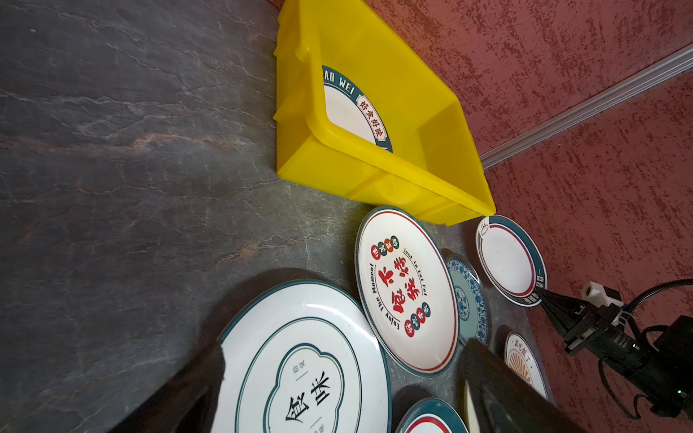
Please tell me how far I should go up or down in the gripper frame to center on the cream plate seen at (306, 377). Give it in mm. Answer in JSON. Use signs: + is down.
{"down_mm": 122}

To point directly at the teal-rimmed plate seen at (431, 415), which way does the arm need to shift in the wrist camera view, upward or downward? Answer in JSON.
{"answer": "down"}

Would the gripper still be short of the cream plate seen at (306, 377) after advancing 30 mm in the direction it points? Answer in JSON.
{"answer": true}

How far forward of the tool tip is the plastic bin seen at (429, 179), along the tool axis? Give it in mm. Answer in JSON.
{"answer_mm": 206}

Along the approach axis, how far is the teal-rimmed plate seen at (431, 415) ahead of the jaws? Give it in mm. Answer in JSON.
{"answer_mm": 90}

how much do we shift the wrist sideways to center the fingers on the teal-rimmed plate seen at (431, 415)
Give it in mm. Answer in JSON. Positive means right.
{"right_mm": 102}

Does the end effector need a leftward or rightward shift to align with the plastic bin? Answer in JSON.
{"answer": "right"}

